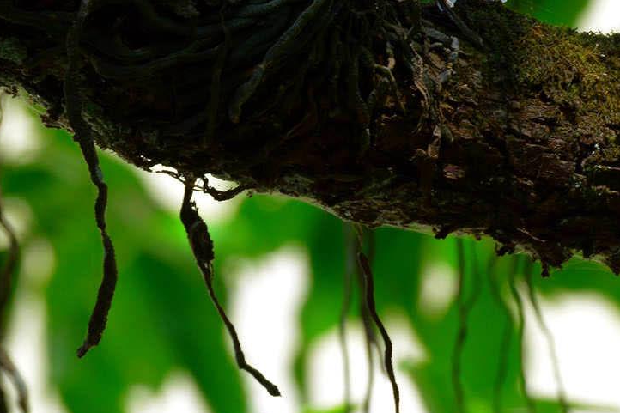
Need depth of the hanging root at 96,172 from the camera. Use centimeters.

63

How distant is the hanging root at 96,172 from point 106,137 in centimeters?

5

How far is it from point 600,57 over to the aerial root at 205,267 in centimeters?

20

Find the depth of the aerial root at 205,267. Use centimeters.

68

Estimate the distance from the camera to point 600,57. Use centimeters.

74

What's the distance to point 106,137 from the camera position in centimeters?

68

Depth reading at point 575,220 in centimeters?

71

